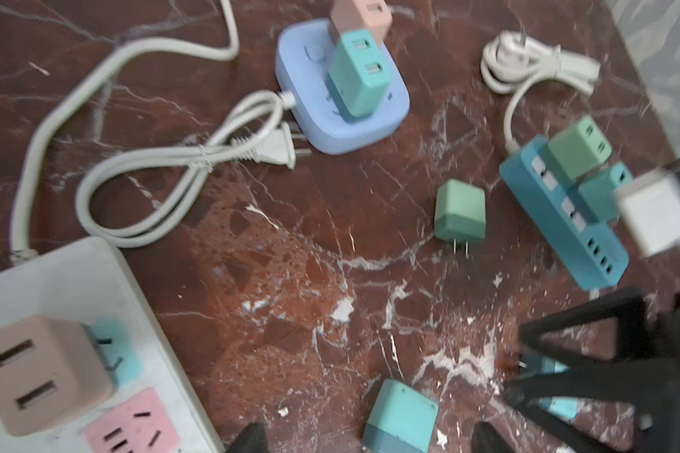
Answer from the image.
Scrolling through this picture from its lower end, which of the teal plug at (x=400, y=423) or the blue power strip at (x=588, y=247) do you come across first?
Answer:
the teal plug
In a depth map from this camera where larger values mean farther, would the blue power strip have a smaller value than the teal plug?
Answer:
no
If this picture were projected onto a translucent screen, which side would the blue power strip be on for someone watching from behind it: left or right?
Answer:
left
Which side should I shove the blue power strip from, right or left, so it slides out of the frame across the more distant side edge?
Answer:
right
